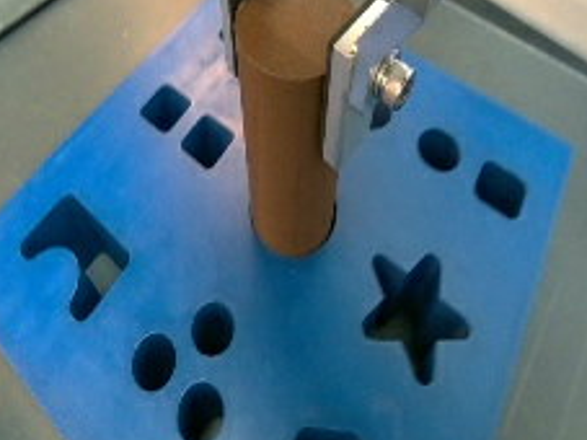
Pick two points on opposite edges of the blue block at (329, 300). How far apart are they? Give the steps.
True size ≈ 24.5 cm
Edges: (9, 204), (516, 357)
Apparent size = sqrt((516 - 9)^2 + (357 - 204)^2) = 530 px
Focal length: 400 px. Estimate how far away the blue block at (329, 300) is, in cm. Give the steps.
Depth = focal length * true size / apparent size = 400 * 24.5 / 530 = 18.5 cm
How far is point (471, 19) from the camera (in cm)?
33.8
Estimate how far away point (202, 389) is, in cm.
16.9
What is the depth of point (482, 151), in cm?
21.4
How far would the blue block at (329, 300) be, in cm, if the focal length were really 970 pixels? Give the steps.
Depth = focal length * true size / apparent size = 970 * 24.5 / 530 = 44.8 cm
